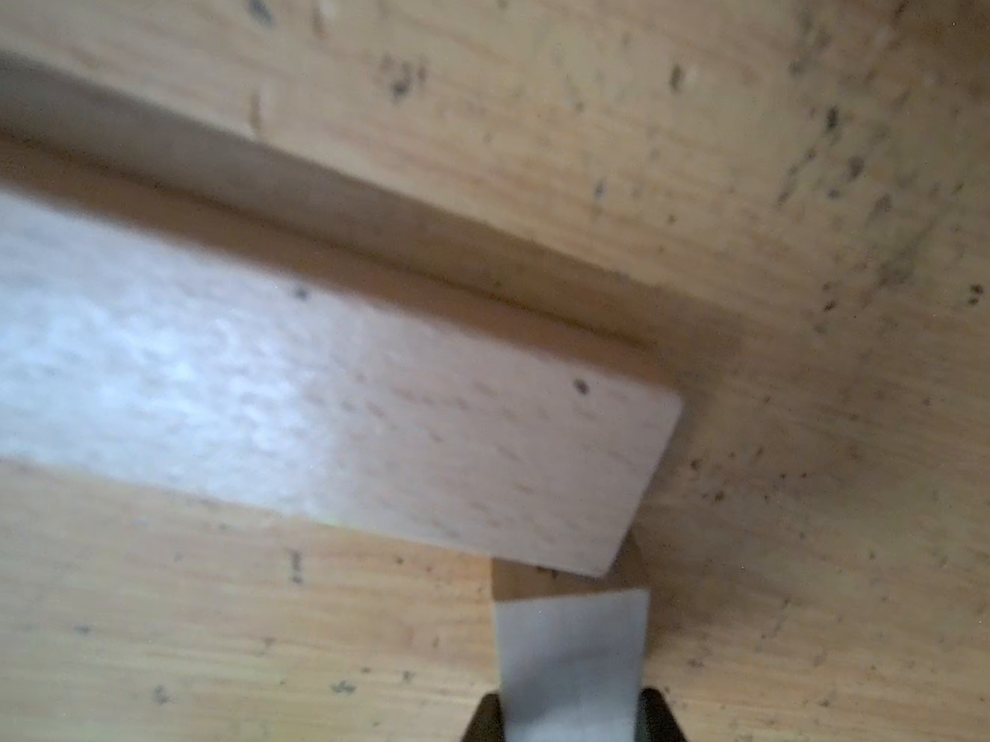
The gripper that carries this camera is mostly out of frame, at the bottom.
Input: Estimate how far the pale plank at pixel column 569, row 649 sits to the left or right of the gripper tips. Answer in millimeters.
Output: Right: 2 mm.
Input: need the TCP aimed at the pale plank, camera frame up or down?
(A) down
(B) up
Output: (B) up
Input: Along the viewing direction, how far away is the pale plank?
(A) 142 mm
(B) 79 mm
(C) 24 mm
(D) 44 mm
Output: (B) 79 mm
